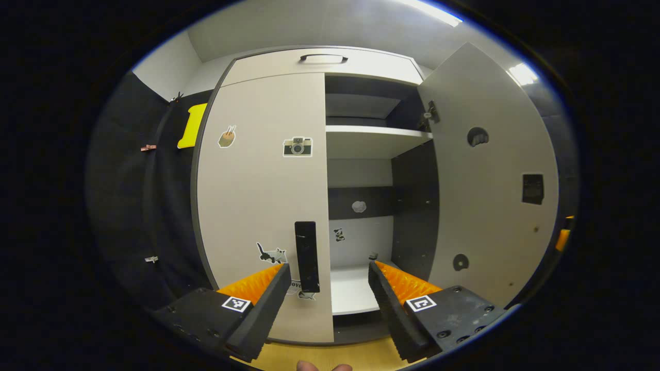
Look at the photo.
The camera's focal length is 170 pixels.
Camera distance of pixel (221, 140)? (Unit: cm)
Estimated at 25.6 centimeters.
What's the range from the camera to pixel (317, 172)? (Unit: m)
0.265 meters or so.
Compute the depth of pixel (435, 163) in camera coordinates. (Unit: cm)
Roughly 30.5 centimeters from the viewpoint.
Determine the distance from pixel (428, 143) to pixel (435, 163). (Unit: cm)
Best guess: 6.1 centimeters.
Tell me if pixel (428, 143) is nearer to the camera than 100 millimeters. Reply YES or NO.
NO
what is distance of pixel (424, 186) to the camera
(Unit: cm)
Its depth is about 36.0 centimeters.
